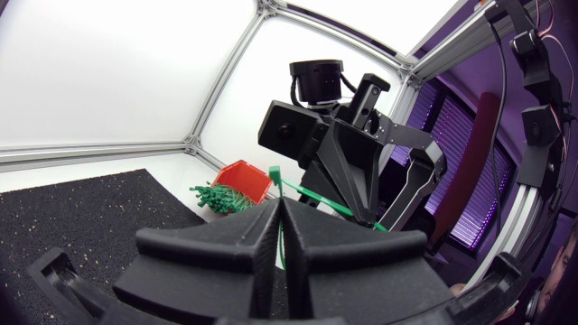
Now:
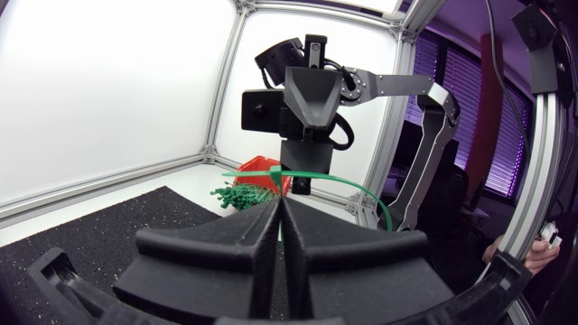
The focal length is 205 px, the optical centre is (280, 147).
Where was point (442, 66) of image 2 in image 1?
[436, 112]
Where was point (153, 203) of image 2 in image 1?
[131, 185]
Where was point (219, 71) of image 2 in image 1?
[223, 66]
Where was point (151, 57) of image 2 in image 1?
[162, 35]
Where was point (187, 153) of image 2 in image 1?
[170, 139]
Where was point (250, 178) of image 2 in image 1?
[229, 181]
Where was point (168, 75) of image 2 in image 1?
[174, 57]
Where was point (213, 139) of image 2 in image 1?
[200, 131]
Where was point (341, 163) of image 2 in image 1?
hidden
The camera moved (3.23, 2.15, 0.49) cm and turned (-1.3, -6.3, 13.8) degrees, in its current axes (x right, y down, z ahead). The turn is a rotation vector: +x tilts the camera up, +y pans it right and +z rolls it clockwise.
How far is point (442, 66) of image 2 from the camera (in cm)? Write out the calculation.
In image 1: (436, 112)
Lens distortion: too large to triangulate
Depth by eye ~ 180.8 cm
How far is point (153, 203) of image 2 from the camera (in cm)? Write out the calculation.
In image 1: (131, 185)
Lens distortion: too large to triangulate
Depth by eye ~ 44.3 cm
